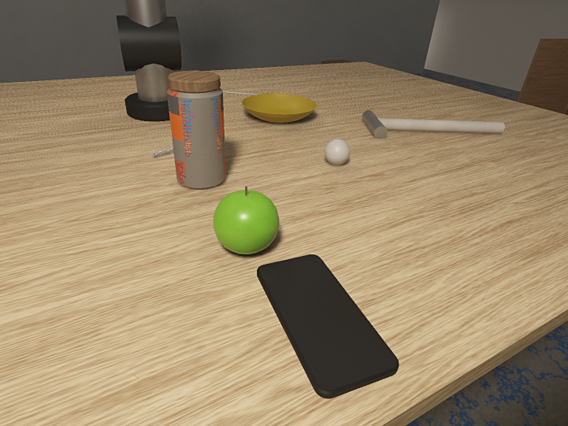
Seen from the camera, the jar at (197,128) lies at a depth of 467 mm.
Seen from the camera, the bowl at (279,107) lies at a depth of 869 mm.
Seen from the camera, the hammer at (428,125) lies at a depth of 770 mm.
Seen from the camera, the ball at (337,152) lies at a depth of 589 mm.
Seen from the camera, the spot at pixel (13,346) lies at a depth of 287 mm.
